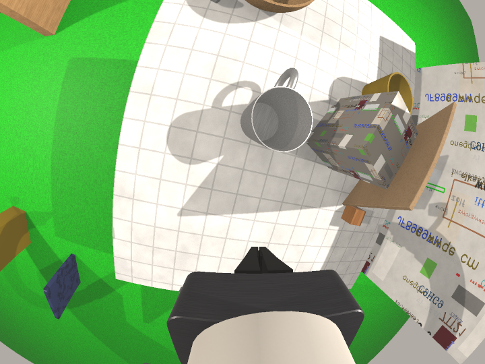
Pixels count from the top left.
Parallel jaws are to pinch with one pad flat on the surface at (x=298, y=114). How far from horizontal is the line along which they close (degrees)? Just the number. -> 4
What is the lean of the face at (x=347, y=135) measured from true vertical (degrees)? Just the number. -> 0
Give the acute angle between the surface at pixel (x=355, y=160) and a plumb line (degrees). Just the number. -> 0
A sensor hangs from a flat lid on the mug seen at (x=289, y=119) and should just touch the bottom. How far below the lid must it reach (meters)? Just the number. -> 0.09
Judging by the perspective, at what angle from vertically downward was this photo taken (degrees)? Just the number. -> 19
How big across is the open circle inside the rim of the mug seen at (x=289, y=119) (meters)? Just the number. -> 0.07
